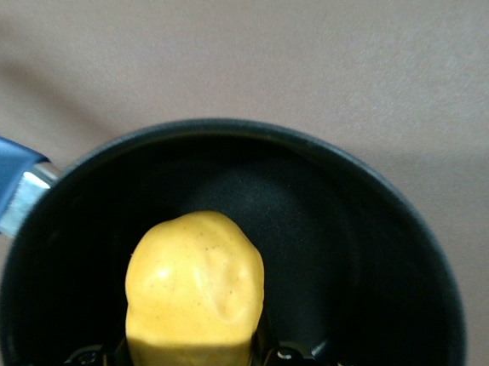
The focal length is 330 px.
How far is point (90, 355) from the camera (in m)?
0.116
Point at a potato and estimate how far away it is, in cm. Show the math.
Pixel: (194, 319)
Opposite edges: (127, 309), (261, 309)
Apparent span = 261 - 127 = 134 px
True span ≈ 5.1 cm
Distance = focal length · true span / apparent span = 330 · 5.1 / 134 = 12.6 cm
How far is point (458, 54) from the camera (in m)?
0.165
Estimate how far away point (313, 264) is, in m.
0.189
